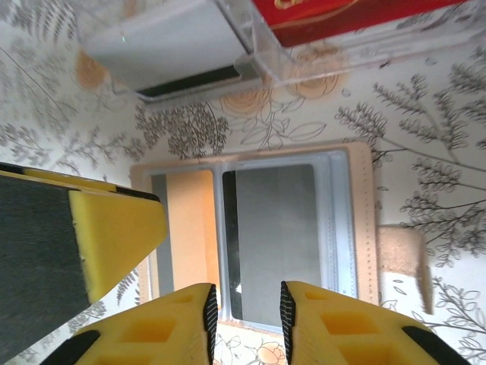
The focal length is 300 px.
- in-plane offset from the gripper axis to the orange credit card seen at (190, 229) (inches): 1.4 left / 1.3 down
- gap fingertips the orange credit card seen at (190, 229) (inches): 3.9
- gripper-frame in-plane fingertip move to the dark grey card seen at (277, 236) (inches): 0.7 right / 0.9 down
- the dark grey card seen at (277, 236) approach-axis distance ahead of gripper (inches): 2.5
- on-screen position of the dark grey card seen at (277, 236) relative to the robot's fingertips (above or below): above
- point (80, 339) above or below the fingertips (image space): below
